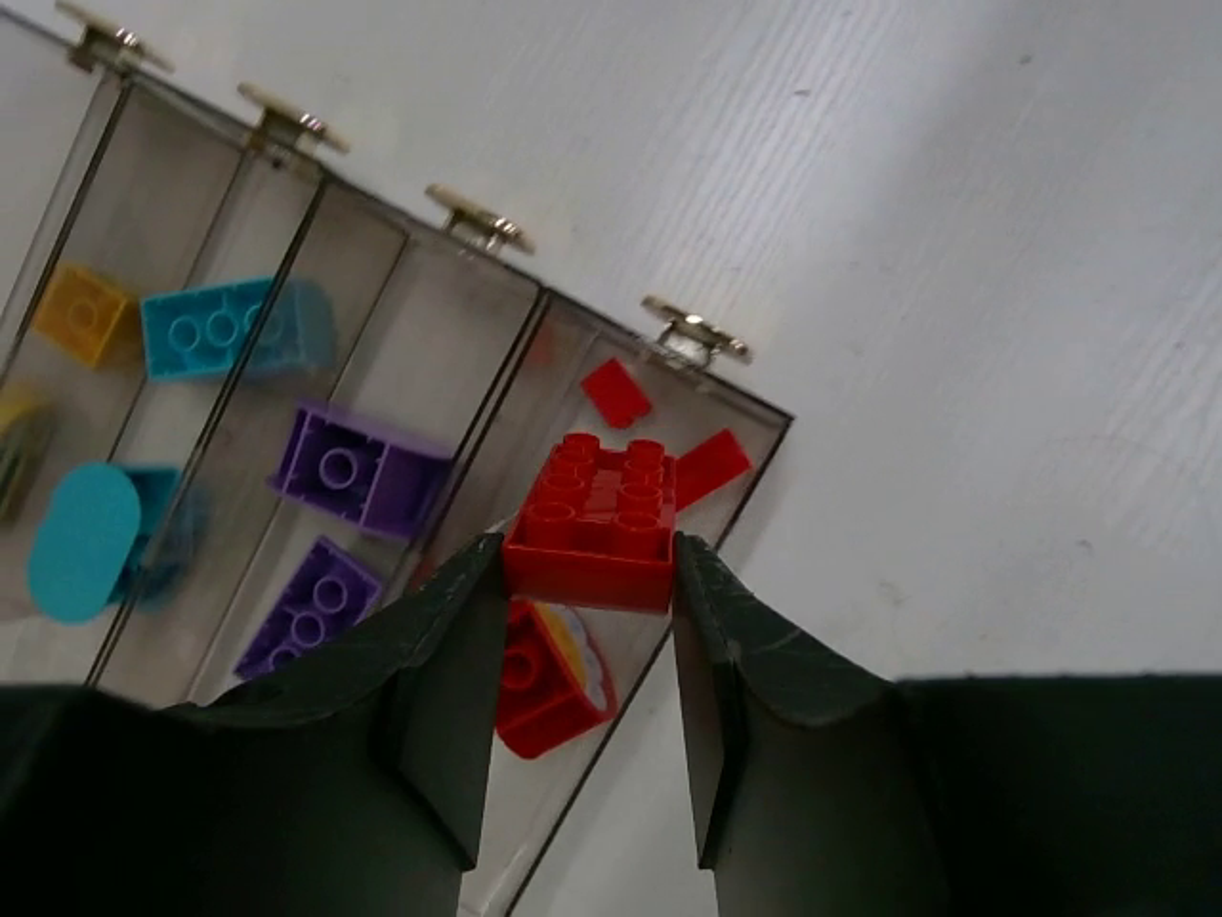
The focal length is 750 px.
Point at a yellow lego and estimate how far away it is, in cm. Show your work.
Location: (86, 314)
Endpoints: (45, 294), (140, 348)
Size in the image = √((140 − 45)² + (348 − 294)²) = 109 px
Physical size ≈ 4.2 cm
Distance = focal length × physical size ÷ size in the image = 750 × 4.2 ÷ 109 = 28.9 cm
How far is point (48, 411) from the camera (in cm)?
31.2
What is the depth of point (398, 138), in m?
0.288
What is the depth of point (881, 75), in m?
0.256
